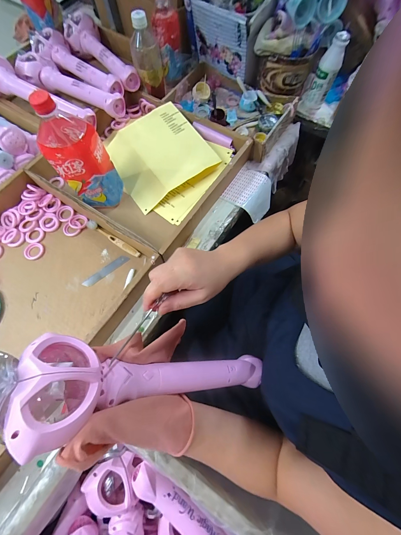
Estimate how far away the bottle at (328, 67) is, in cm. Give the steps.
Endpoints: (346, 30), (306, 114)
Real size ≈ 22.8 cm
Size in pixels = sqrt((346 - 306)^2 + (114 - 30)^2) = 93 px
Focal length ≈ 230 px
Distance = focal length * real size / size in pixels = 230 * 22.8 / 93 = 56.4 cm
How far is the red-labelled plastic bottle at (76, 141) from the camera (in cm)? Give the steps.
Endpoints: (30, 94), (119, 203)
Real size ≈ 25.7 cm
Size in pixels = sqrt((119 - 30)^2 + (203 - 94)^2) = 141 px
Distance = focal length * real size / size in pixels = 230 * 25.7 / 141 = 41.9 cm
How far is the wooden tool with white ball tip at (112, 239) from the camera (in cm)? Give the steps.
Endpoints: (87, 222), (140, 256)
Real size ≈ 13.3 cm
Size in pixels = sqrt((140 - 87)^2 + (256 - 222)^2) = 63 px
Distance = focal length * real size / size in pixels = 230 * 13.3 / 63 = 48.6 cm
